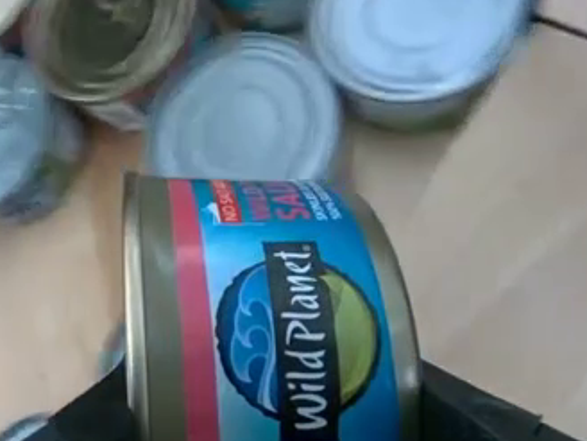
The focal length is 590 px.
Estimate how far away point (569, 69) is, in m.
0.192
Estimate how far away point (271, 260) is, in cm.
9.0
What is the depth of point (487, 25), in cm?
21.8
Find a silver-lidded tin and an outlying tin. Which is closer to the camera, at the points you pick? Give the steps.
Silver-lidded tin: at (246, 113), depth ≈ 25.2 cm
Outlying tin: at (274, 355), depth ≈ 8.4 cm
Compare the depths: 8.4 < 25.2
Closer: outlying tin
